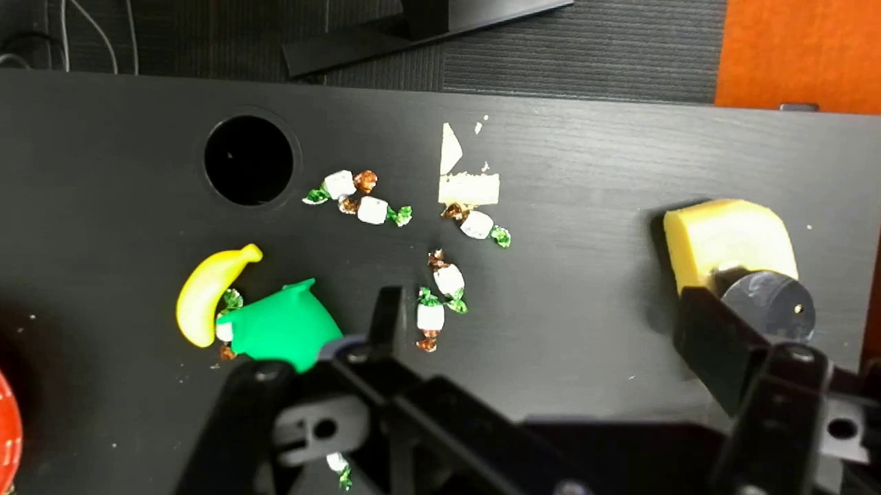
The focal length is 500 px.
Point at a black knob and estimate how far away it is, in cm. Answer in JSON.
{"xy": [769, 304], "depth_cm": 35.3}
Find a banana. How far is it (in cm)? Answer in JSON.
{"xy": [207, 298], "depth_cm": 41.3}
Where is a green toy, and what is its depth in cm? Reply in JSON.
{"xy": [280, 329], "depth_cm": 38.0}
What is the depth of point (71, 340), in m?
0.436
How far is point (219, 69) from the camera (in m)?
1.156
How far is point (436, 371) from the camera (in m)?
0.447
